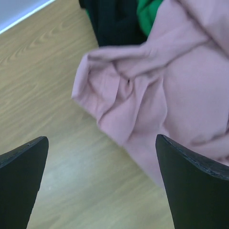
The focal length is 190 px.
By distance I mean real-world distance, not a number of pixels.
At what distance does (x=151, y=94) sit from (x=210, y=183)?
0.176 m

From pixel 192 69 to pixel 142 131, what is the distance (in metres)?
0.102

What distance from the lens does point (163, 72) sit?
0.801ft

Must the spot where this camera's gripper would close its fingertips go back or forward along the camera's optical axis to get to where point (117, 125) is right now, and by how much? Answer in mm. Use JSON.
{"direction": "forward", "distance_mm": 102}

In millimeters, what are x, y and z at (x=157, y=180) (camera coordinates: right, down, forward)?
(58, 88, 253)

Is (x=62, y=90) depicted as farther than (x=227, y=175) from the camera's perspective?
Yes

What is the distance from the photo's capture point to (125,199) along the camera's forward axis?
325mm

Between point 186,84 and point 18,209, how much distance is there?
0.226 meters

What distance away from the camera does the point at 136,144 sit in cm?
25.0

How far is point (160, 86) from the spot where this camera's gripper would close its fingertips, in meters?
0.125

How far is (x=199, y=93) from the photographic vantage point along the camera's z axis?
0.813 feet

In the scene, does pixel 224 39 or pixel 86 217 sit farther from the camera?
pixel 86 217

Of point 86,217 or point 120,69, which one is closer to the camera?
point 120,69

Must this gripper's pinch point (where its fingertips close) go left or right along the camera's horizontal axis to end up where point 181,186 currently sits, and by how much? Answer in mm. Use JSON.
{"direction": "right", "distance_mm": 46}

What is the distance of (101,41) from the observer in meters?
0.279

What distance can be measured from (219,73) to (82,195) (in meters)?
0.288

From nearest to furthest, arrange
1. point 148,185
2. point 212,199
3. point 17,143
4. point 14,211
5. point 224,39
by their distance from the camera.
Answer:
point 212,199 → point 14,211 → point 224,39 → point 148,185 → point 17,143

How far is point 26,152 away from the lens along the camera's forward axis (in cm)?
10.9

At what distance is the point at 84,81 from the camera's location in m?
0.231

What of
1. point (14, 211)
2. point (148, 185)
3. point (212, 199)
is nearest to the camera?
point (212, 199)

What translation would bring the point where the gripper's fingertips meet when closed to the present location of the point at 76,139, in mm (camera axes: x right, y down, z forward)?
(-59, 26, 195)

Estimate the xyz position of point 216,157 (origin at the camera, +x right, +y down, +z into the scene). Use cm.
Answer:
(13.4, 5.6, 25.2)

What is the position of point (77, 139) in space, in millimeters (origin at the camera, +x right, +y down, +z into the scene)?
(-69, 46, 344)

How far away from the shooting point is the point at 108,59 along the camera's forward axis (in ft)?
0.726

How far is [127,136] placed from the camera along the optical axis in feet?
0.810

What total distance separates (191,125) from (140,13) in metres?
0.168

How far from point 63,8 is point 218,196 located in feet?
1.371
